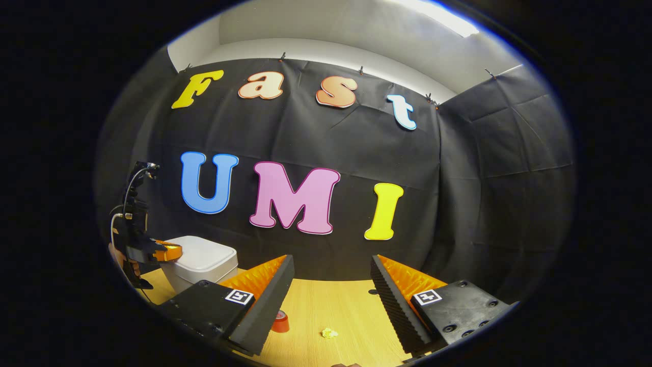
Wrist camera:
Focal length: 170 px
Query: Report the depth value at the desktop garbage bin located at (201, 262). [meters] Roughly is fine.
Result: Around 0.24 m.
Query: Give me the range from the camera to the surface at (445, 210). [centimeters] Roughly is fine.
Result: Around 70 cm.
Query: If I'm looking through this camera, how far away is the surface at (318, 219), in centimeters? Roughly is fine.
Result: Around 63 cm.
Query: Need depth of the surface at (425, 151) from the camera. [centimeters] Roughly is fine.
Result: Around 75 cm.
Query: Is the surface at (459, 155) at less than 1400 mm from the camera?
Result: Yes.
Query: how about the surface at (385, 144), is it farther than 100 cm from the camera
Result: No.
